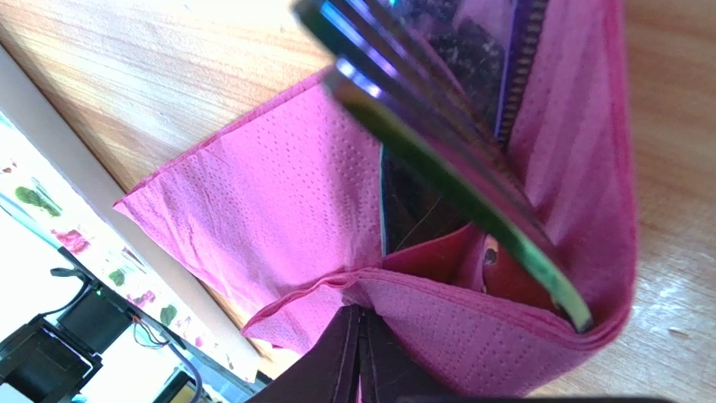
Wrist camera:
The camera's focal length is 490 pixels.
(1) How far to the side of the end effector does the utensils near (448, 160) lie?
Solution: right by 13 millimeters
